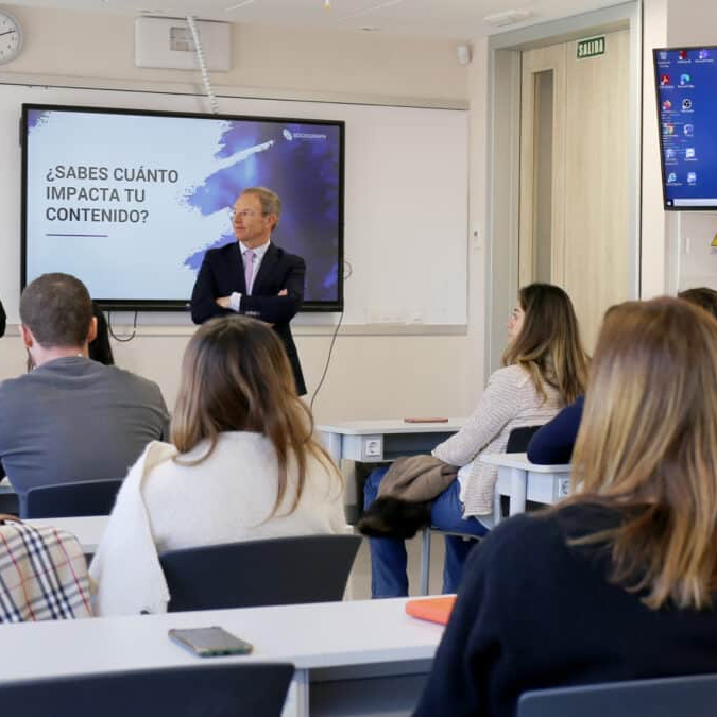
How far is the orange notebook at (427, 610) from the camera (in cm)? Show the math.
Edges: (404, 608), (453, 608)
Real size ≈ 7.6 cm
Size in the image = 453 - 404 = 49 px
Focal length ≈ 1510 px
Depth = focal length × real size / size in the image = 1510 × 7.6 / 49 = 234.2 cm
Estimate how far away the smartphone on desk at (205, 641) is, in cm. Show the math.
Edges: (168, 631), (253, 650)
Real size ≈ 11.9 cm
Size in the image = √((253 - 168)² + (650 - 631)²) = 87 px
Depth = focal length × real size / size in the image = 1510 × 11.9 / 87 = 206.5 cm
